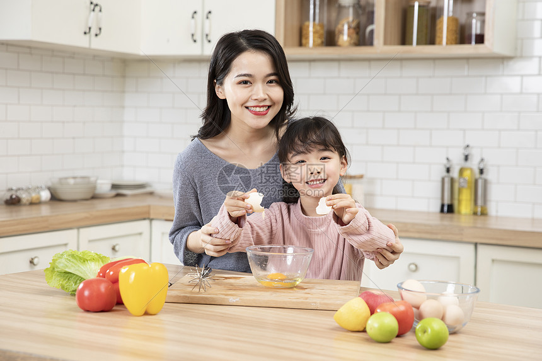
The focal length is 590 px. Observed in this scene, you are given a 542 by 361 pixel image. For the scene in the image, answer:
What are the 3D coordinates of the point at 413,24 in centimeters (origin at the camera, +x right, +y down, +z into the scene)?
(76, -83, 316)

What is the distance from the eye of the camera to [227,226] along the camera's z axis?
5.45 feet

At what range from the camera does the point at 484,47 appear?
9.70 feet

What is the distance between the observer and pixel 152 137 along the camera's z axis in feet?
13.6

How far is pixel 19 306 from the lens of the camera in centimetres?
143

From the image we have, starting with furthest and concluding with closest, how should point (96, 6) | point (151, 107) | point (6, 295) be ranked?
point (151, 107) → point (96, 6) → point (6, 295)

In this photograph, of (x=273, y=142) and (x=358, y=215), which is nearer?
(x=358, y=215)

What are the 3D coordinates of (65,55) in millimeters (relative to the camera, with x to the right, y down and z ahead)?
(-1281, -783, 3701)

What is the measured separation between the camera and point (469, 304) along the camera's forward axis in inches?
49.2

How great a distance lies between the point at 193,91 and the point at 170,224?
103 cm

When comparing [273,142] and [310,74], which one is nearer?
[273,142]

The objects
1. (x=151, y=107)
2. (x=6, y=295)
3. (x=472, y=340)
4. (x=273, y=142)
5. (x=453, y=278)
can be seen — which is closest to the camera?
(x=472, y=340)

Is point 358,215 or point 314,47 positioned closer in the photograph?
point 358,215

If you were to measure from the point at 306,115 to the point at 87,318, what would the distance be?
2.50 meters

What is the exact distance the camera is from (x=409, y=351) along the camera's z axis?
1149 mm

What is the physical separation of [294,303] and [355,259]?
452 mm

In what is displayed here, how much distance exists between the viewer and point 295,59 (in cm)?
365

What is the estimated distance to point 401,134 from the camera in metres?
3.49

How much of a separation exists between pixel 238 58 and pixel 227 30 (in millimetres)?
1689

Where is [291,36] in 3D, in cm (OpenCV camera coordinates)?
(12, -82, 337)

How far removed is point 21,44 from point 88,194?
3.07ft

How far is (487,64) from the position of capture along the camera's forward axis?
129 inches

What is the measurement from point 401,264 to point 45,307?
76.6 inches
